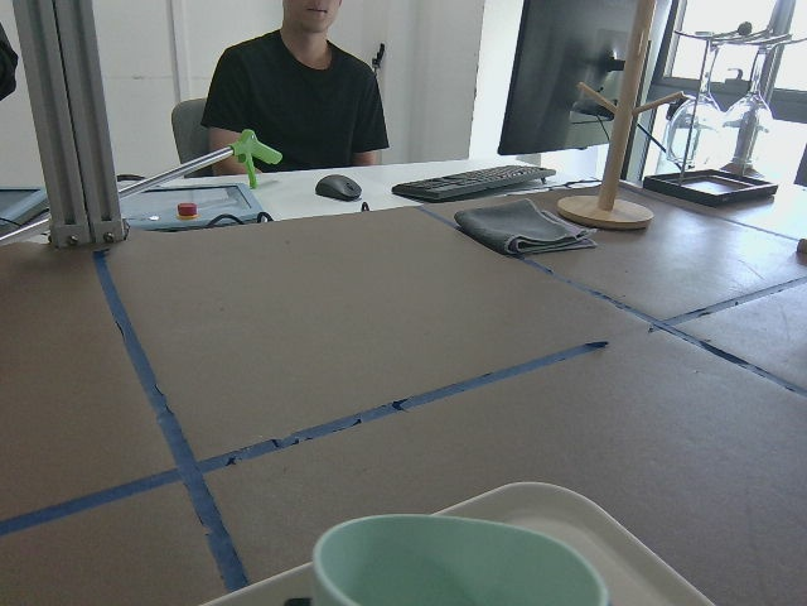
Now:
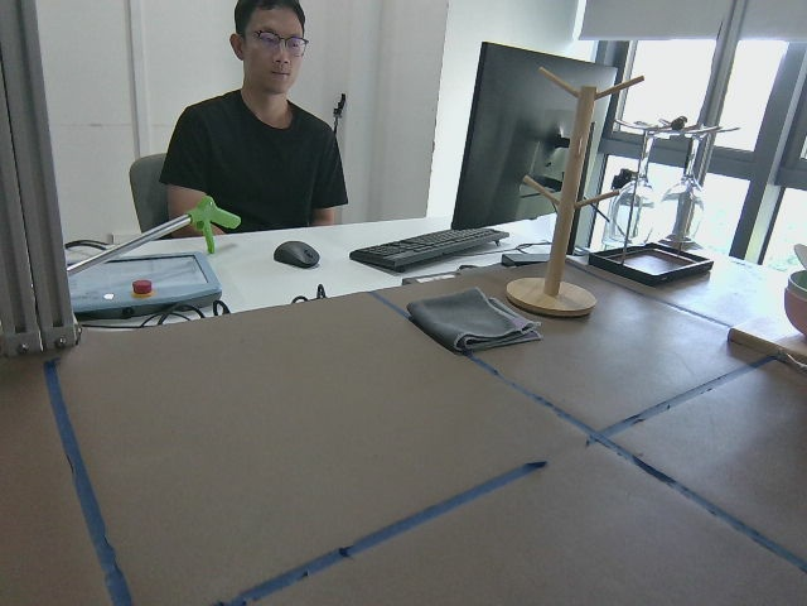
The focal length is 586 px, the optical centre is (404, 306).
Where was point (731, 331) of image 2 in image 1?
[801, 242]
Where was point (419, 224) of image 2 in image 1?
[461, 164]
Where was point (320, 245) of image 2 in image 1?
[362, 181]
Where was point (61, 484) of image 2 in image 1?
[112, 344]
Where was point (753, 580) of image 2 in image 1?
out of view
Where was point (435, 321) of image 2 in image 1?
[485, 227]
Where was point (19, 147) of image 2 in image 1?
[64, 23]
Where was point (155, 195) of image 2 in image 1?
[197, 138]
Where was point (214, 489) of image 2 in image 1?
[265, 353]
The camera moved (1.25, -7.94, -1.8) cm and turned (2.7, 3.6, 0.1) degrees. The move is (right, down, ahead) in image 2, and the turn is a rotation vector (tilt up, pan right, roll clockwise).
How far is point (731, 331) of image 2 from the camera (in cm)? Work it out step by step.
Match in image 1: (801, 242)
Lens distortion: small
Corrected for the turn = (801, 242) rotated by (-2.7, -3.6, -0.1) degrees = (748, 271)
Shift in y = 271 − 331 = -60 px
Pixels from centre = 271 − 306 = -35 px
Depth = (focal length × move down − pixels from centre × move ahead) / shift = (586 × (-7.94) − (-35) × (-1.8)) / (-60) = (-4652.84 − 63) / (-60) = -4715.84 / (-60) = 78.6 cm
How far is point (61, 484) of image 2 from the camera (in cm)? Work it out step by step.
Match in image 1: (112, 344)
Lens distortion: small
Corrected for the turn = (112, 344) rotated by (-2.7, -3.6, -0.1) degrees = (63, 374)
Shift in y = 374 − 484 = -110 px
Pixels from centre = 374 − 306 = 68 px
Depth = (focal length × move down − pixels from centre × move ahead) / shift = (586 × (-7.94) − 68 × (-1.8)) / (-110) = (-4652.84 − (-122.4)) / (-110) = -4530.44 / (-110) = 41.2 cm
